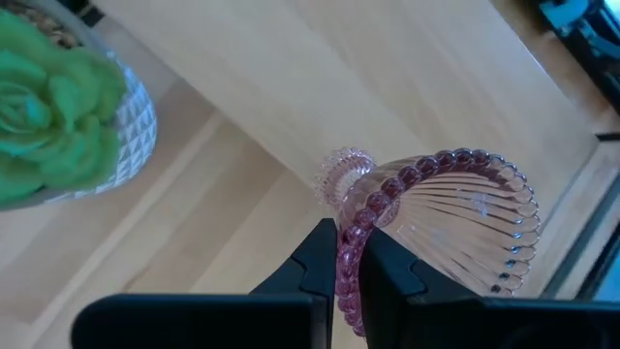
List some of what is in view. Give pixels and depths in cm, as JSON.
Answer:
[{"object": "pink candle holder", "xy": [441, 228], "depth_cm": 12.8}]

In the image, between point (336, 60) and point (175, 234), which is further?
point (175, 234)

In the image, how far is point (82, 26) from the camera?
184mm

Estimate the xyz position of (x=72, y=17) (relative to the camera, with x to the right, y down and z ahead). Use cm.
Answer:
(-14.0, -9.3, 18.1)

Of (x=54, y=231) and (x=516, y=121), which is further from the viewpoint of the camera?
(x=54, y=231)

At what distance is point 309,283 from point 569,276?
57.5 centimetres

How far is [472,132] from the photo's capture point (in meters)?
0.23

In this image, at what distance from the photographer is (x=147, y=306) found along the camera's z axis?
1.37 inches

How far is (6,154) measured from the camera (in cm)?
15.1

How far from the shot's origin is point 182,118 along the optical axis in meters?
0.31

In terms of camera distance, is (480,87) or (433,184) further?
(480,87)

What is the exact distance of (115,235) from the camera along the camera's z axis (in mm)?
299

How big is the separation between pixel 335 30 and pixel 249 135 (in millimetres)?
88

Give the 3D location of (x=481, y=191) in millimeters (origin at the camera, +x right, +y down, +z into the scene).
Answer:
(64, 5, 118)

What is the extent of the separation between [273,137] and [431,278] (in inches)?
5.70

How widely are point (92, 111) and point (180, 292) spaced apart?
21.4cm

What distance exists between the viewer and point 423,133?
221 mm

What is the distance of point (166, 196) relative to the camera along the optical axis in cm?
31.1
